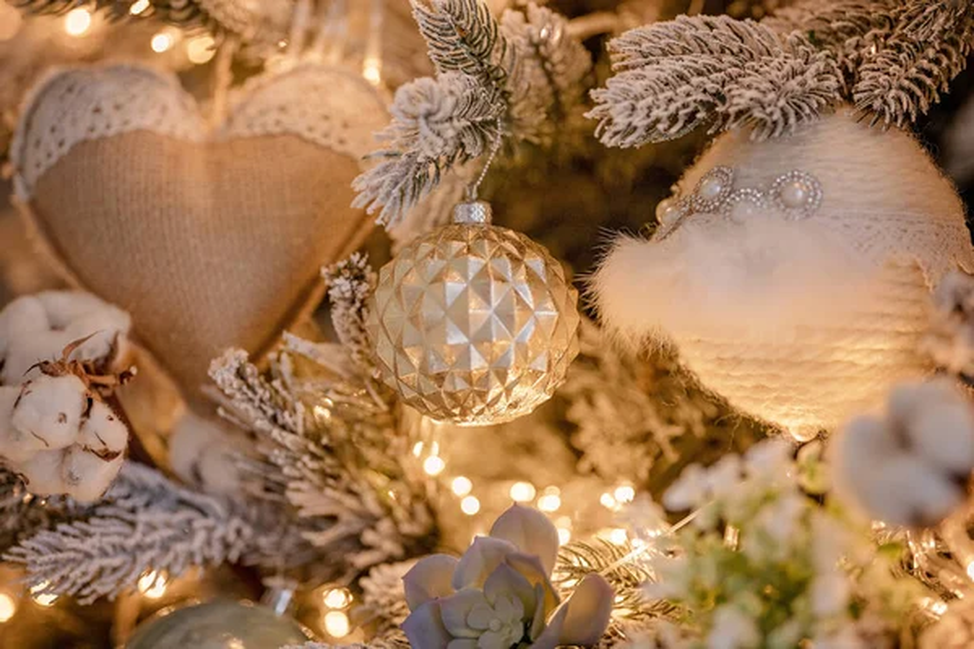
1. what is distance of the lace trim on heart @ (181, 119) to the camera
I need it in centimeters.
roughly 56.8cm
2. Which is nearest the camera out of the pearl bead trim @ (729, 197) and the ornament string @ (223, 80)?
the pearl bead trim
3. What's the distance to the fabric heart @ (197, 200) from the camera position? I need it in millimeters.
roughly 551mm
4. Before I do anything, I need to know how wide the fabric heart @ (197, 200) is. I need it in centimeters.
roughly 15.0cm
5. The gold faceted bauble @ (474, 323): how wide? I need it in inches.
roughly 3.0in
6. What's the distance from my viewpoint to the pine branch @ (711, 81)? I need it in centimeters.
roughly 44.5cm
